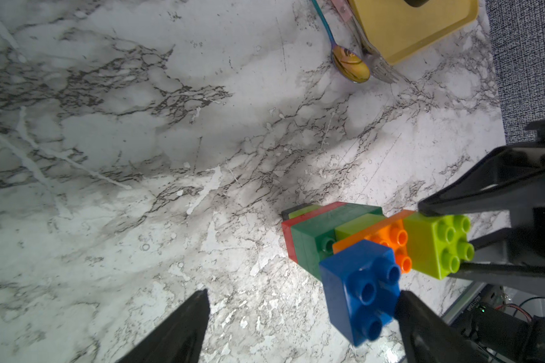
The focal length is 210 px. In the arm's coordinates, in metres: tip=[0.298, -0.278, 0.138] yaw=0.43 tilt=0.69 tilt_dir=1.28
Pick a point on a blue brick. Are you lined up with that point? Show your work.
Blue brick: pixel (360, 286)
Where the gripper would land if lowered vertically: (237, 240)
Offset right in the picture ≈ 0.013 m
Offset up in the picture ≈ 0.013 m (measured parallel to the ground, though from here the point appears below the landing spot)
Picture right, in the arm's axes = (cos(yaw), sin(yaw)) = (cos(0.43), sin(0.43)) = (0.909, 0.417)
Picture up, in the arm's axes = (-sin(yaw), cos(yaw)) = (-0.417, 0.909)
Move = offset right × picture right + offset up × picture up = 0.013 × (0.909, 0.417) + 0.013 × (-0.417, 0.909) = (0.006, 0.017) m
New position = tip + move = (0.298, -0.278) + (0.006, 0.017) = (0.304, -0.261) m
Length of the move = √(0.006² + 0.017²) = 0.018 m
Lined up (within 0.02 m)? 0.018 < 0.02, so yes
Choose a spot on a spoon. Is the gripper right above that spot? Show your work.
Spoon: pixel (350, 64)
Where the gripper would land if lowered vertically: (237, 240)
Offset right in the picture ≈ 0.124 m
Offset up in the picture ≈ 0.180 m
Picture right, in the arm's axes = (cos(yaw), sin(yaw)) = (cos(0.43), sin(0.43)) = (0.909, 0.417)
Picture up, in the arm's axes = (-sin(yaw), cos(yaw)) = (-0.417, 0.909)
Move = offset right × picture right + offset up × picture up = 0.124 × (0.909, 0.417) + 0.180 × (-0.417, 0.909) = (0.038, 0.215) m
New position = tip + move = (0.298, -0.278) + (0.038, 0.215) = (0.336, -0.063) m
Length of the move = √(0.038² + 0.215²) = 0.218 m
Lined up (within 0.02 m)? 0.218 ≥ 0.02, so no
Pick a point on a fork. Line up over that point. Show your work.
Fork: pixel (384, 72)
Where the gripper would land if lowered vertically: (237, 240)
Offset right in the picture ≈ 0.189 m
Offset up in the picture ≈ 0.188 m
Picture right, in the arm's axes = (cos(yaw), sin(yaw)) = (cos(0.43), sin(0.43)) = (0.909, 0.417)
Picture up, in the arm's axes = (-sin(yaw), cos(yaw)) = (-0.417, 0.909)
Move = offset right × picture right + offset up × picture up = 0.189 × (0.909, 0.417) + 0.188 × (-0.417, 0.909) = (0.093, 0.250) m
New position = tip + move = (0.298, -0.278) + (0.093, 0.250) = (0.391, -0.028) m
Length of the move = √(0.093² + 0.250²) = 0.267 m
Lined up to begin with (within 0.02 m)? 0.267 ≥ 0.02, so no
